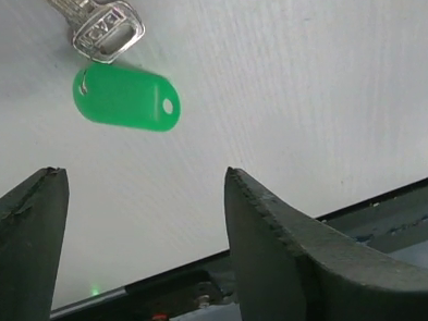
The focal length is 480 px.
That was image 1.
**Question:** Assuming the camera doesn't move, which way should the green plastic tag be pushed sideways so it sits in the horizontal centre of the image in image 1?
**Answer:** right

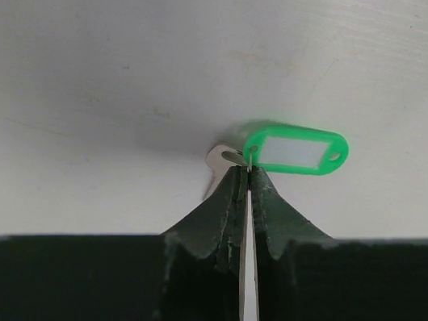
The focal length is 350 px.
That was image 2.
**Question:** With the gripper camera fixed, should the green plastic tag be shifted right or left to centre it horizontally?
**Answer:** left

